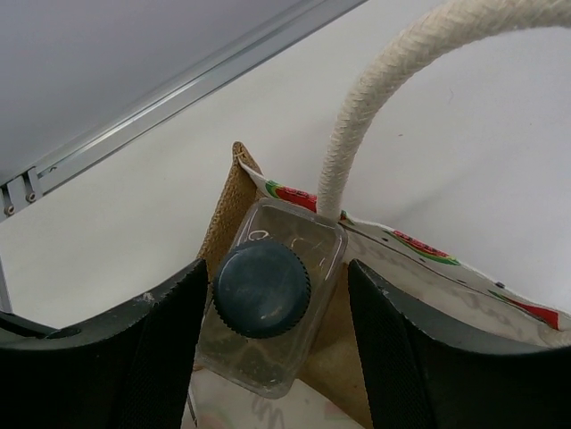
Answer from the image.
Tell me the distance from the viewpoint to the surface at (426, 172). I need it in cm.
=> 31.0 cm
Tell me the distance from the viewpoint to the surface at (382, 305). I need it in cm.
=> 9.8 cm
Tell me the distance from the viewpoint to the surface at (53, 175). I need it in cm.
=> 40.6 cm
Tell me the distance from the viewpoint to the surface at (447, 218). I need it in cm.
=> 29.5 cm
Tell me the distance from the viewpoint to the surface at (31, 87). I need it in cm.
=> 38.3 cm
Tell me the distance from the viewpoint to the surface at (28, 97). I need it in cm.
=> 39.1 cm
